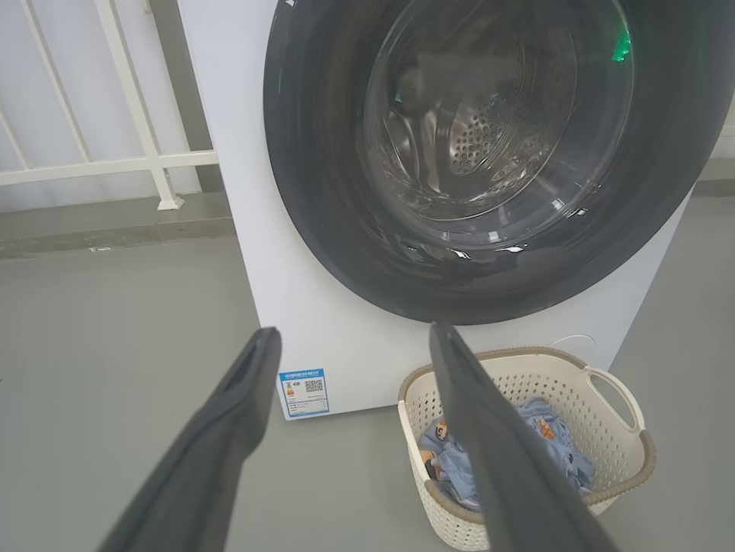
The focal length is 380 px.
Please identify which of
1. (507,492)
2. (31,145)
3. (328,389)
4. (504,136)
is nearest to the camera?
(507,492)

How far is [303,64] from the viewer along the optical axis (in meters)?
0.312

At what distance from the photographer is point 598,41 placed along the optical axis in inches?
14.63

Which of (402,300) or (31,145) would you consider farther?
(31,145)

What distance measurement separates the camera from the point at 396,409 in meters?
0.646

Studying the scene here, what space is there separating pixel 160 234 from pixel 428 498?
3.548 ft

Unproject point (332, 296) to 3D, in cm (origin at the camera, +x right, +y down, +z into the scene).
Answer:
(-4.4, 2.7, 48.5)

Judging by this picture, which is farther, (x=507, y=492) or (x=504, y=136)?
(x=504, y=136)

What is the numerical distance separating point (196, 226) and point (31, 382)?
571 mm

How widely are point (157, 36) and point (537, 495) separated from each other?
4.052ft

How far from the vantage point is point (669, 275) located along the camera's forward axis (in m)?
0.943

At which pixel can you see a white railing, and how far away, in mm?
(29, 165), 1040 mm

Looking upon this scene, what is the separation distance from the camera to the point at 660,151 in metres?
0.409

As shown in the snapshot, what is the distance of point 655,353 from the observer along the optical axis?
0.733 meters

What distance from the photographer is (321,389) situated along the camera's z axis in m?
0.581

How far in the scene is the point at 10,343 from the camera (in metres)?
0.802

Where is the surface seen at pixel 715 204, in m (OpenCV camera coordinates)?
(1.216, -0.250, 1.296)

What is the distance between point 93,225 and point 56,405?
644 millimetres
